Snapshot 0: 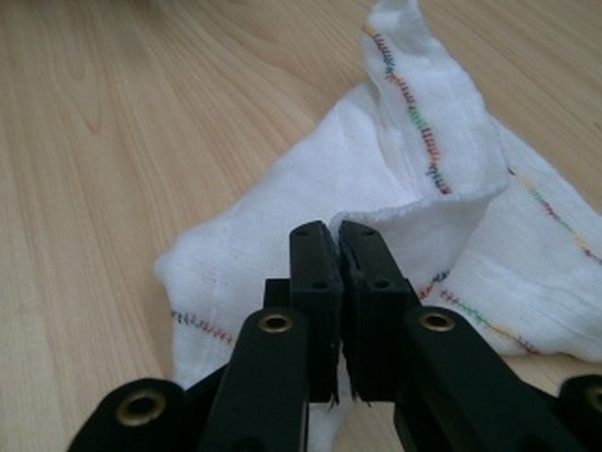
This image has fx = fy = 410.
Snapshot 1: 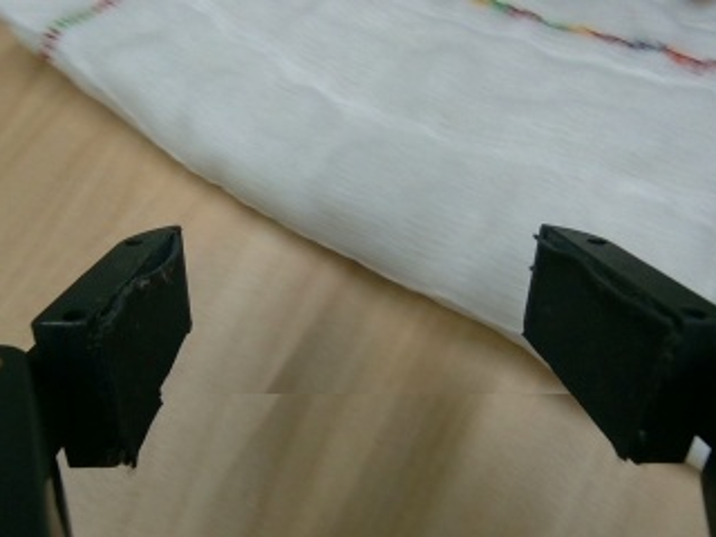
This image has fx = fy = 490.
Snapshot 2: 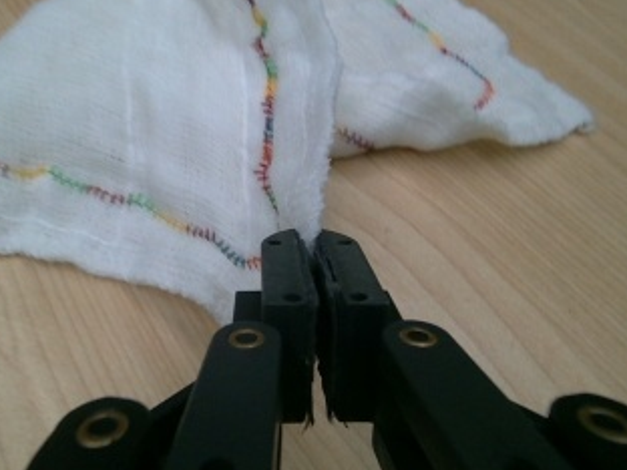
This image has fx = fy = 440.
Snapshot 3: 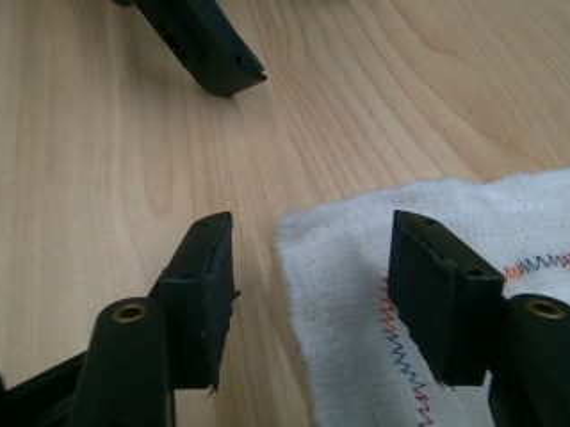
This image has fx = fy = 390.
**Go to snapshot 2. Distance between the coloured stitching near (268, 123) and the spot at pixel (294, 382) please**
They're about 8.2 cm apart.

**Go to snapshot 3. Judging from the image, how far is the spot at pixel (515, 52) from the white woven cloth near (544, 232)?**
Roughly 9.1 cm.

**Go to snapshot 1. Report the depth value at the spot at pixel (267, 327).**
It's roughly 13.5 cm from the lens.

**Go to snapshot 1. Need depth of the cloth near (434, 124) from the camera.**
I'd estimate 16.3 cm.

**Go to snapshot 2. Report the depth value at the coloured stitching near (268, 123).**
Its depth is about 13.1 cm.

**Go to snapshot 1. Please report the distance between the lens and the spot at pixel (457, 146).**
15.9 cm.

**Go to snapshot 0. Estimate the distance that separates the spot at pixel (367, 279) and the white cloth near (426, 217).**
That's roughly 7.8 cm.

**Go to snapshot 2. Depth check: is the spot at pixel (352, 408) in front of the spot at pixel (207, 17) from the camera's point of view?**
Yes.

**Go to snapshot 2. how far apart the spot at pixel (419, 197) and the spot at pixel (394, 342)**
Somewhere around 10.3 cm.

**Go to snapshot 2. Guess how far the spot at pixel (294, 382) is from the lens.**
Depth: 7.4 cm.

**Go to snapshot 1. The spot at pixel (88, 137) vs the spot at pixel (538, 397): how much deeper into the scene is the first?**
The spot at pixel (88, 137) sits 3.9 cm further back.

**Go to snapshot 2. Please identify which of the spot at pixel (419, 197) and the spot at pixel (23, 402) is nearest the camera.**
Going with the spot at pixel (23, 402).

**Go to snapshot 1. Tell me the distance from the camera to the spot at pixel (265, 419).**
12.5 cm from the camera.

